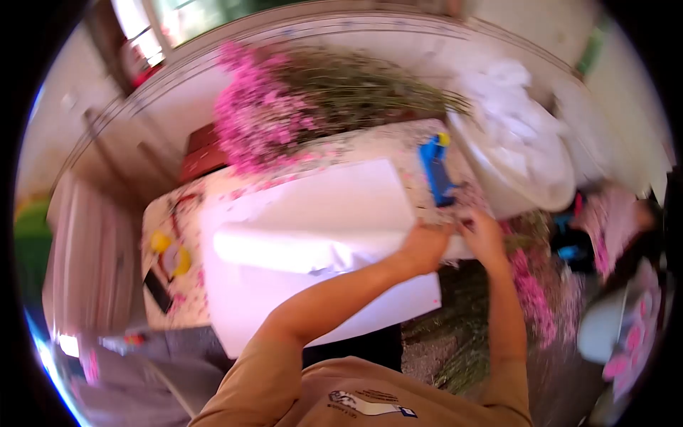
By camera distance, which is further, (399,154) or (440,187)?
(399,154)

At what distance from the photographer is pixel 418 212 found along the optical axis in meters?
0.582

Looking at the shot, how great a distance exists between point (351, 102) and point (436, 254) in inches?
19.67

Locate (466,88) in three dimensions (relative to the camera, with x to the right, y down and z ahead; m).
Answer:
(0.579, -0.656, 0.819)

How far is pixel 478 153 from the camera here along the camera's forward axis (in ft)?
2.093

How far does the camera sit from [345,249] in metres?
0.416

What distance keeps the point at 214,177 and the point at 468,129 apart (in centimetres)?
89.7

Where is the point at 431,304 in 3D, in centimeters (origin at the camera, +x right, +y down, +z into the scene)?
(20.9, 20.9, 50.0)

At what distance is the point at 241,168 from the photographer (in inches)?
23.46

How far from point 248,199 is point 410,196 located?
1.499 feet

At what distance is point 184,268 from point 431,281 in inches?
27.61

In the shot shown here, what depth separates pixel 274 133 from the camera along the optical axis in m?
0.553

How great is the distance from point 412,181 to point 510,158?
430 mm

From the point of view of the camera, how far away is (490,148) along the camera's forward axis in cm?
64.2

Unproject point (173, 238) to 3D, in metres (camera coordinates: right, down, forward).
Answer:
(-0.570, 0.053, 0.541)

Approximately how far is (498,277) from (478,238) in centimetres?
8.8

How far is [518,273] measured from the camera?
3.068ft

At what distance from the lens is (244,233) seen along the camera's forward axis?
20.50 inches

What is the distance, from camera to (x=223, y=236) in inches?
20.87
